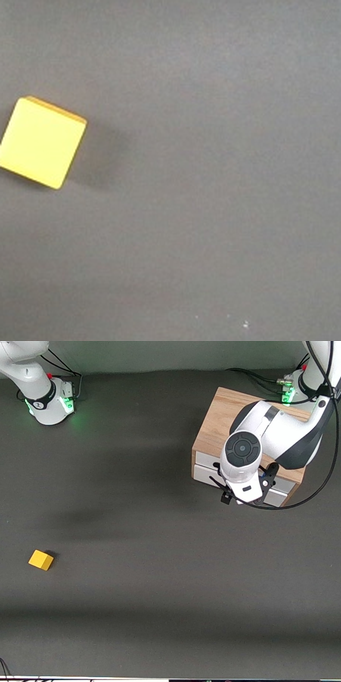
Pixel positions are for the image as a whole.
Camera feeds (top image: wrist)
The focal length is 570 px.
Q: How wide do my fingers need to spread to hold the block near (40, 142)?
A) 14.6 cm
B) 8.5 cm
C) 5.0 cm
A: C) 5.0 cm
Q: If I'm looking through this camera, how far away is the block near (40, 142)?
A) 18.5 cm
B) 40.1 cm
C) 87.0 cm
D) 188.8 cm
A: B) 40.1 cm
